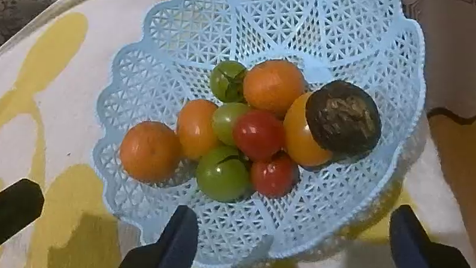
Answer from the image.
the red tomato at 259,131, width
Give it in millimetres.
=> Around 28 mm, I'd say.
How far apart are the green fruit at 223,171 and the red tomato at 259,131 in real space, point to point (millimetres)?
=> Approximately 36 mm.
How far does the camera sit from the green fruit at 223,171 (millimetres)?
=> Roughly 210 mm.
